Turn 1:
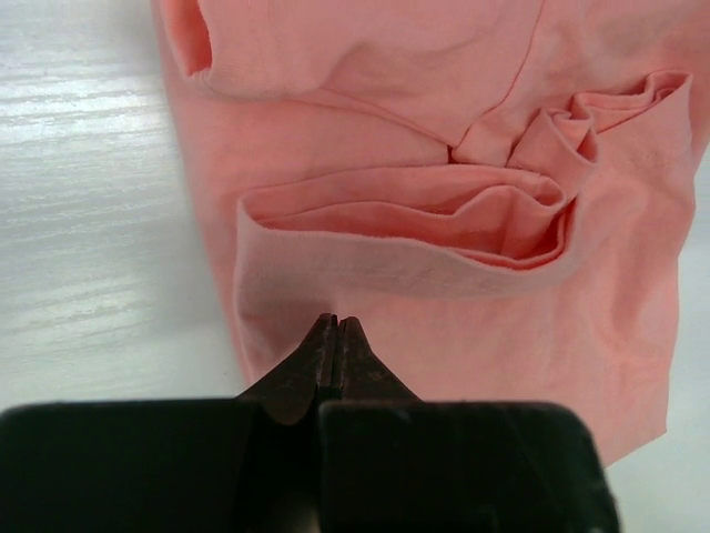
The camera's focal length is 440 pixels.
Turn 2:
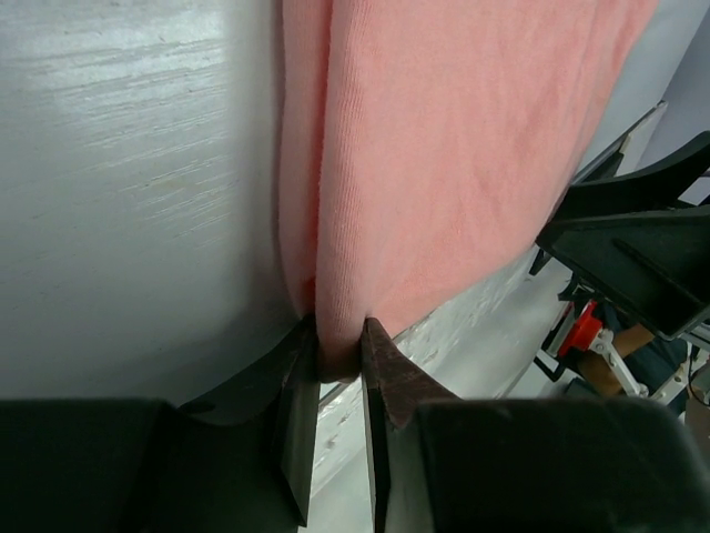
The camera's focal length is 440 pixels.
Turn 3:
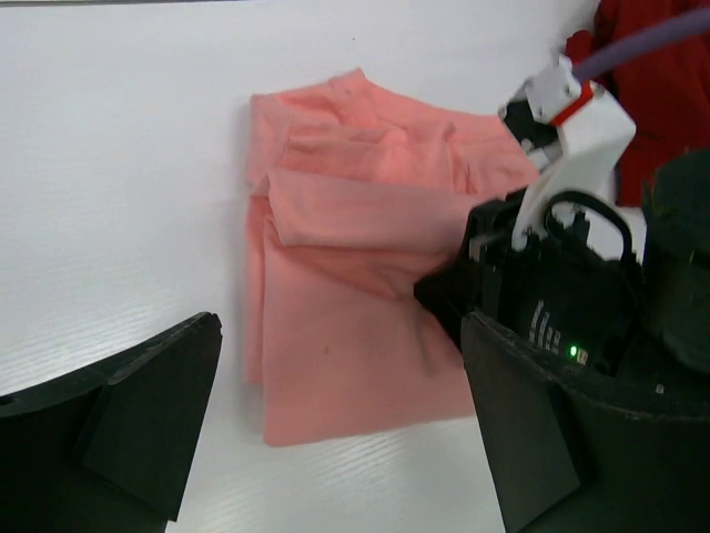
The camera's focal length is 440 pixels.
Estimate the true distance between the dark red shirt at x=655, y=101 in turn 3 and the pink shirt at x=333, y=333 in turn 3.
360 mm

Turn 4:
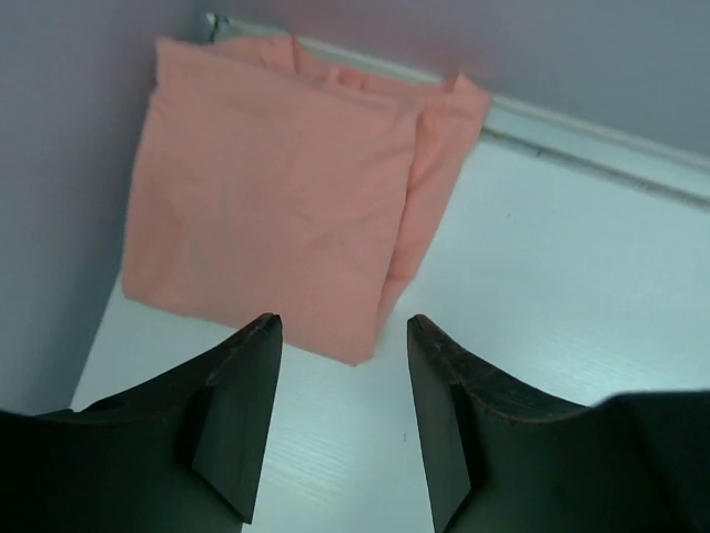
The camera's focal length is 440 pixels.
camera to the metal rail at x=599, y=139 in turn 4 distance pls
346 mm

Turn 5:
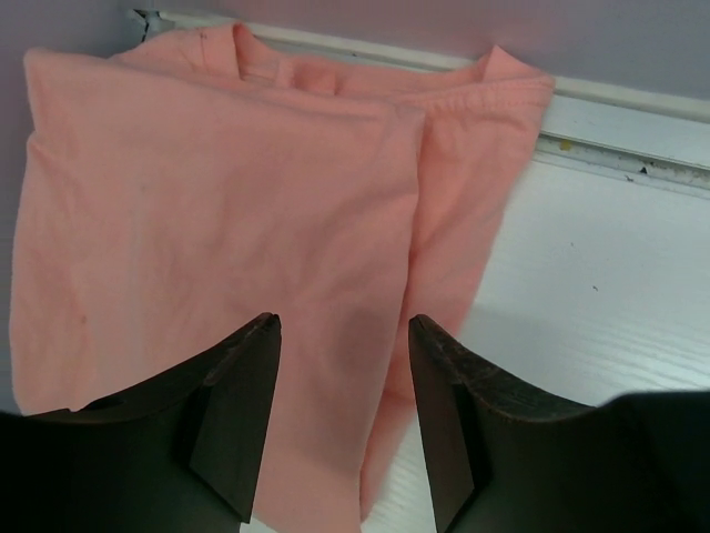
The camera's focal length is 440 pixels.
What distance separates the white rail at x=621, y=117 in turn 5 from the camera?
202 mm

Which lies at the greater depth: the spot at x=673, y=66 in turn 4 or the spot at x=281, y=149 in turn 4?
the spot at x=281, y=149 in turn 4

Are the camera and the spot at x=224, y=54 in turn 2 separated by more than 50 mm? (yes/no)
yes

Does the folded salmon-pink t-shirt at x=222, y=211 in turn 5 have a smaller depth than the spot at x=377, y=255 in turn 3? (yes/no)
yes

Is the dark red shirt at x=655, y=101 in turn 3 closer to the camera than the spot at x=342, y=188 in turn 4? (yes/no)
no

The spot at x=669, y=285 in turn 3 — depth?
141 mm

